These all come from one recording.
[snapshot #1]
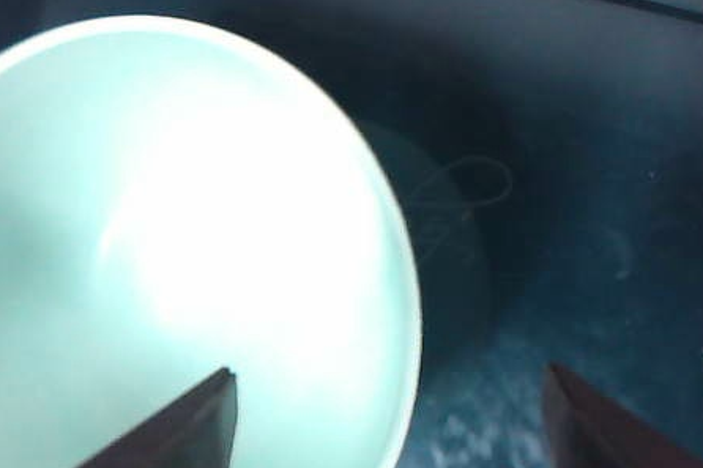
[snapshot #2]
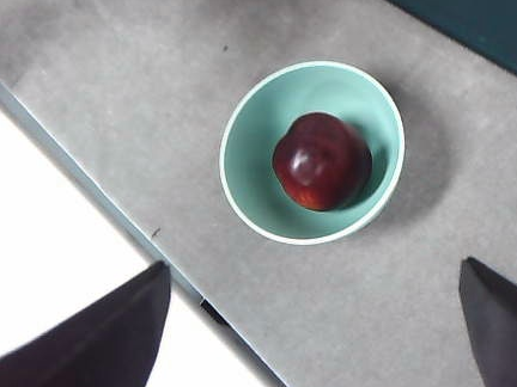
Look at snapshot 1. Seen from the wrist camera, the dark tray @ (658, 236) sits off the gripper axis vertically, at 0.006 m up.
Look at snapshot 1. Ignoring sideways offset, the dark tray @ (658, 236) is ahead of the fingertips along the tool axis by 0.054 m.
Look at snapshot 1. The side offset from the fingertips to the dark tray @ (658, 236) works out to 0.065 m to the right.
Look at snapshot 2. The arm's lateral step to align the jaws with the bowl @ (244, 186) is 0.046 m to the left.
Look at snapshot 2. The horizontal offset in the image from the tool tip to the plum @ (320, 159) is 0.003 m to the right.
